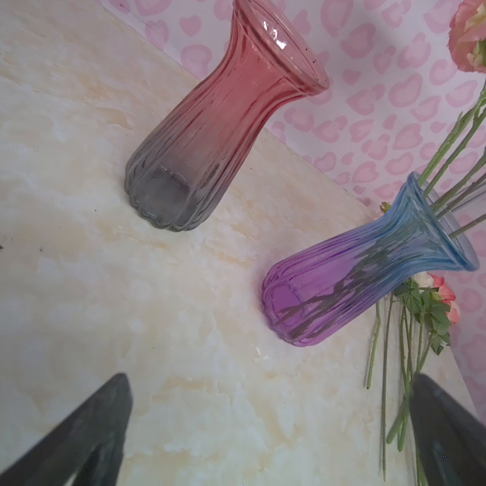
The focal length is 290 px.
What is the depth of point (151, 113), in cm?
41.8
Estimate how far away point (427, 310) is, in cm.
69.9
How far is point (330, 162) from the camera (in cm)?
76.7
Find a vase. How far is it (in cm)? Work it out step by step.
Position in the image: (186, 161)
Endpoints: (164, 228), (290, 23)
Size in the image = sqrt((290 - 164)**2 + (228 - 23)**2) = 241 px
Actual size ~ 22.5 cm
Depth = focal length * actual size / size in the image = 290 * 22.5 / 241 = 27.1 cm
